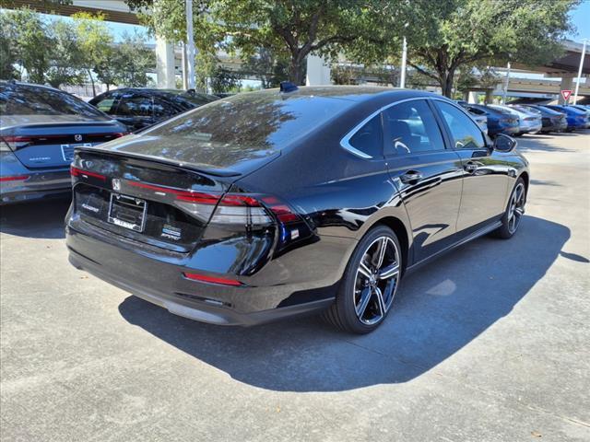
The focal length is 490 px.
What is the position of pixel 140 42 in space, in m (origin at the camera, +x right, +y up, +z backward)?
(-14.69, 16.97, -46.66)

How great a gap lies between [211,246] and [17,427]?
1.31 meters

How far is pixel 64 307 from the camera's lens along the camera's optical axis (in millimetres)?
3781

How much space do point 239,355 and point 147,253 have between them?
888mm

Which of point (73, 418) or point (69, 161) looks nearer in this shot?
point (73, 418)

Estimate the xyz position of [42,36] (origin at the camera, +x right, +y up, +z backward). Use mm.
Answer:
(-12546, 9197, -24406)

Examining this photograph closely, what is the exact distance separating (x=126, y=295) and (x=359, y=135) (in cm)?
228

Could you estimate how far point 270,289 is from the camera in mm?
2717

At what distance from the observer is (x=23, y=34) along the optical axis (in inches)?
956

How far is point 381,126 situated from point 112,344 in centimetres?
239

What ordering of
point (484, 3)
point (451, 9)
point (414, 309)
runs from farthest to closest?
1. point (484, 3)
2. point (451, 9)
3. point (414, 309)

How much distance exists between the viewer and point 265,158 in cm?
284

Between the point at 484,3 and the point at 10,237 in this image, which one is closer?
the point at 10,237

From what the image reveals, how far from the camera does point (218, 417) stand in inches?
101

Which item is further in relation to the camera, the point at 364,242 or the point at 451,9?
the point at 451,9

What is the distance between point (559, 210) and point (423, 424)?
621cm

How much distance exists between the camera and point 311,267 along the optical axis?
9.41ft

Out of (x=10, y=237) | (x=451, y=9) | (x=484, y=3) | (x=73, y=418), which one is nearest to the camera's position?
(x=73, y=418)

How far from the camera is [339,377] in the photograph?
2.94 meters

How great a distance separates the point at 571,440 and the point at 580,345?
114 centimetres

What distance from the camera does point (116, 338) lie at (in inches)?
131

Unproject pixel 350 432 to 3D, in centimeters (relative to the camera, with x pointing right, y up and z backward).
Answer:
(28, -106, -247)

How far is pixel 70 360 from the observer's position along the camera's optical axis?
10.0ft
